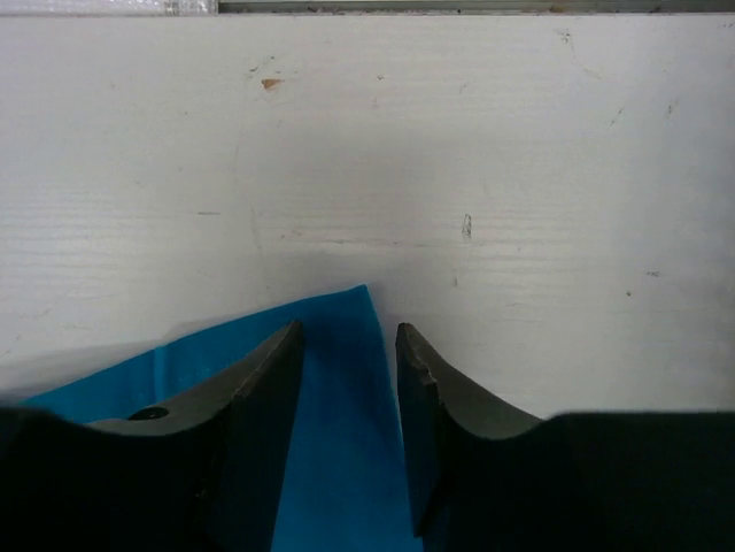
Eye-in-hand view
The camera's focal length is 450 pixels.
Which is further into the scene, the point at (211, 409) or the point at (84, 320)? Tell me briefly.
I think the point at (84, 320).
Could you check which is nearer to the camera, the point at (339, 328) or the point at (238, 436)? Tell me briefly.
The point at (238, 436) is nearer the lens.
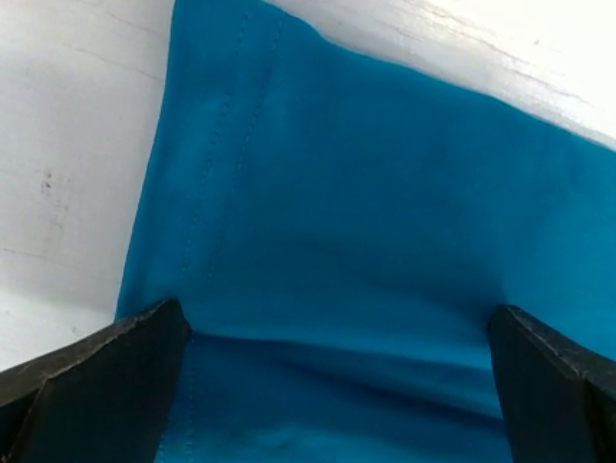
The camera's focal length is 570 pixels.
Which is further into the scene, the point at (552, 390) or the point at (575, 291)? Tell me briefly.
I think the point at (575, 291).
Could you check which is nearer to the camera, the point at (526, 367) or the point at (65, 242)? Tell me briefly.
The point at (526, 367) is nearer the lens.
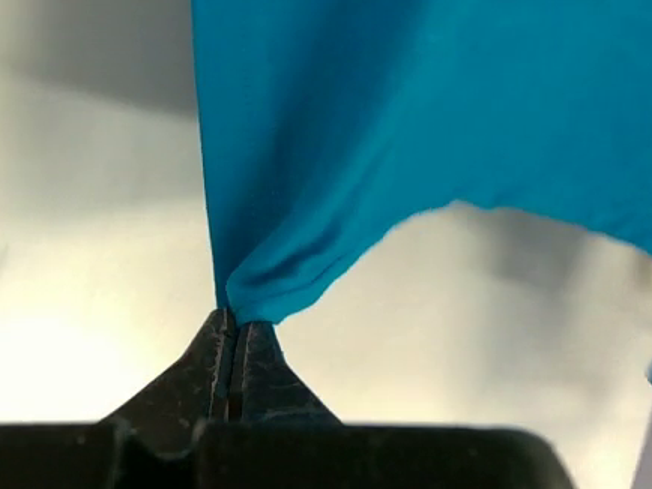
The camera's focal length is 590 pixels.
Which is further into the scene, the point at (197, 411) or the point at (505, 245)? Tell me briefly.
I think the point at (505, 245).
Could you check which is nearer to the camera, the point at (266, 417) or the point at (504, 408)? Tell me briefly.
The point at (266, 417) is nearer the lens.
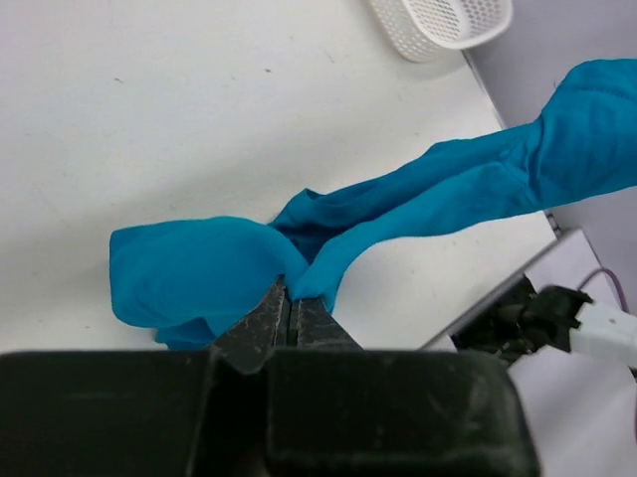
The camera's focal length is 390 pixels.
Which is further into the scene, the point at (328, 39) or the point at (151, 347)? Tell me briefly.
I think the point at (328, 39).
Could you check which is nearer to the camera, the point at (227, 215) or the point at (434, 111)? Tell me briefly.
The point at (227, 215) is nearer the lens.
